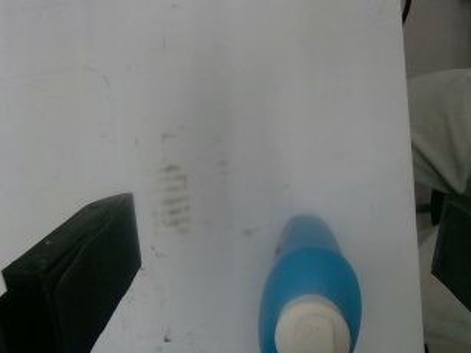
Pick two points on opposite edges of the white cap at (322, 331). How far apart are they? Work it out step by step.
True size ≈ 3.2 cm
Opposite edges: (275, 331), (349, 331)
Apparent size = 349 - 275 = 74 px
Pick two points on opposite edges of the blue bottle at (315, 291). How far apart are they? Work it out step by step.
True size ≈ 4.9 cm
Opposite edges: (264, 291), (359, 291)
Apparent size = 359 - 264 = 95 px
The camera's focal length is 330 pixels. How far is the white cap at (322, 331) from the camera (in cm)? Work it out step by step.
Distance = focal length · true size / apparent size = 330 · 3.2 / 74 = 14.3 cm
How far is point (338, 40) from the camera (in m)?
0.326
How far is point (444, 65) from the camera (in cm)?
99.2
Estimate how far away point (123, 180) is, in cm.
35.4
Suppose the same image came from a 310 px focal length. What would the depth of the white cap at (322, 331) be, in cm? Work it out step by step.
Distance = focal length · true size / apparent size = 310 · 3.2 / 74 = 13.4 cm
